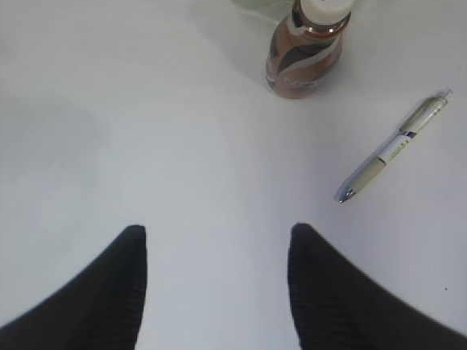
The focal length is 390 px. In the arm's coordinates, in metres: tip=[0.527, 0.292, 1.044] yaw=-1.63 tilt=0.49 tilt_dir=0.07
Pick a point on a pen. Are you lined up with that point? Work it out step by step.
Pen: pixel (424, 113)
Spot straight below the gripper: (232, 214)
Error right in the picture: about 0.180 m
Error up in the picture: about 0.098 m
Picture right, in the arm's axes = (cos(yaw), sin(yaw)) = (cos(-1.63), sin(-1.63)) = (-0.059, -0.998)
Picture up, in the arm's axes = (-sin(yaw), cos(yaw)) = (0.998, -0.059)
Move = error right * picture right + error up * picture up = 0.180 * (-0.059, -0.998) + 0.098 * (0.998, -0.059) = (0.087, -0.185) m
Goal = tip + move = (0.527, 0.292) + (0.087, -0.185) = (0.614, 0.107) m
Length of the move = sqrt(0.087^2 + (-0.185)^2) = 0.204 m
Lined up (within 0.02 m)? 0.204 >= 0.02, so no
